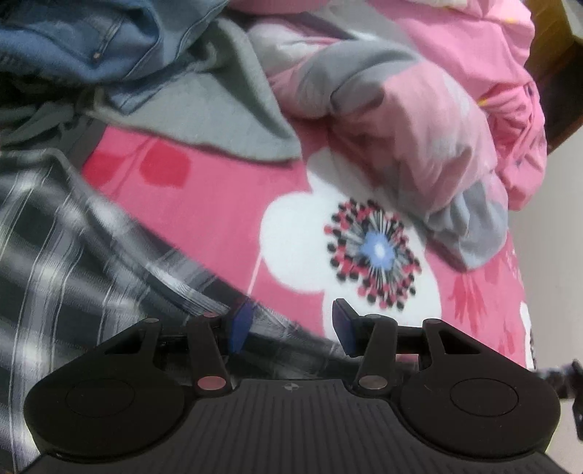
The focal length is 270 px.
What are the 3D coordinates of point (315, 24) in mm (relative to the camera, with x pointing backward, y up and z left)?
(-259, 266, -26)

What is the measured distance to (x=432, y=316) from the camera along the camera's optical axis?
0.894ft

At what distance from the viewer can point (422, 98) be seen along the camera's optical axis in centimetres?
19.6

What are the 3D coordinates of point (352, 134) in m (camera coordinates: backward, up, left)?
(-0.331, 0.136, -0.076)

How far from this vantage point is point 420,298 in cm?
27.6

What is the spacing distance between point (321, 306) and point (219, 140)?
173 millimetres

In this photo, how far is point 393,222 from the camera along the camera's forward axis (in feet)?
1.023

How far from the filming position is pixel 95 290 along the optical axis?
13.1 cm

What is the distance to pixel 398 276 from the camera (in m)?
0.273

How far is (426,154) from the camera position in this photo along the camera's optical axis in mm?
226

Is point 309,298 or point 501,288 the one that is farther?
point 501,288

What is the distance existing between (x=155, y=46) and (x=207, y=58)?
10.6 centimetres

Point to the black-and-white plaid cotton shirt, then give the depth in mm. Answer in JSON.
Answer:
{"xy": [73, 263], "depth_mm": 128}

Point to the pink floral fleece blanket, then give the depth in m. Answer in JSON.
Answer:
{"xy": [219, 204], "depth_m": 0.213}

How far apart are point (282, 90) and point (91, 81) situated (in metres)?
0.203

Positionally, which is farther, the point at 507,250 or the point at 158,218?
the point at 507,250

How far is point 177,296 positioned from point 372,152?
283 millimetres

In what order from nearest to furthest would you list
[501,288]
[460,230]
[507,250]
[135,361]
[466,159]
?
[135,361] → [466,159] → [460,230] → [501,288] → [507,250]

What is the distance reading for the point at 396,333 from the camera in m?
0.085
